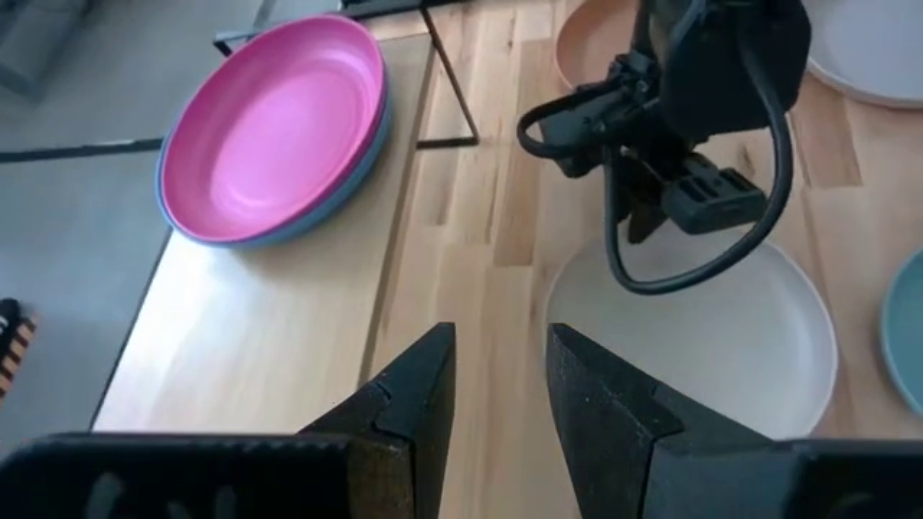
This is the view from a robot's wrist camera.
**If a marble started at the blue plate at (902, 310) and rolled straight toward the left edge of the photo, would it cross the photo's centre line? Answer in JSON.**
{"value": "yes"}

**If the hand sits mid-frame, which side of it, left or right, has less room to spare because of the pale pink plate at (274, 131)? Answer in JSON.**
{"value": "left"}

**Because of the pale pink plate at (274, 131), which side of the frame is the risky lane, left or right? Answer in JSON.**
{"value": "left"}

